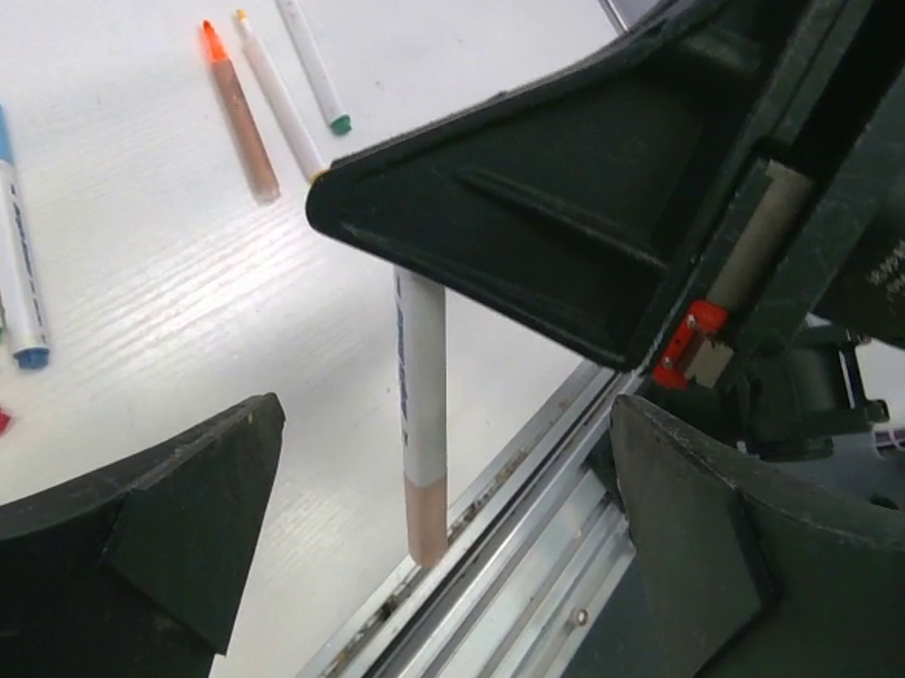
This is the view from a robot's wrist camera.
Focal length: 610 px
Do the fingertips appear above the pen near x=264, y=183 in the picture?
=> no
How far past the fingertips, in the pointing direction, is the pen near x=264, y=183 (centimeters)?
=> 19.3 centimeters
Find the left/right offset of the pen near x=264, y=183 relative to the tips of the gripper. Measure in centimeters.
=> 10.6 centimeters to the left
